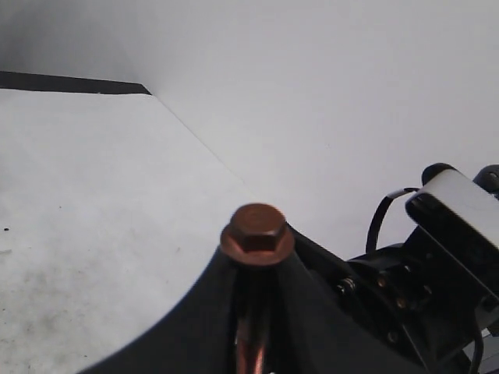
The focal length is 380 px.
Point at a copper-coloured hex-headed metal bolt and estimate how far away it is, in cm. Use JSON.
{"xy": [257, 238], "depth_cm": 9.6}
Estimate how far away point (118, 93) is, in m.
0.79
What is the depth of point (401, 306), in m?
0.17
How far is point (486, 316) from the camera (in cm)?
19.5
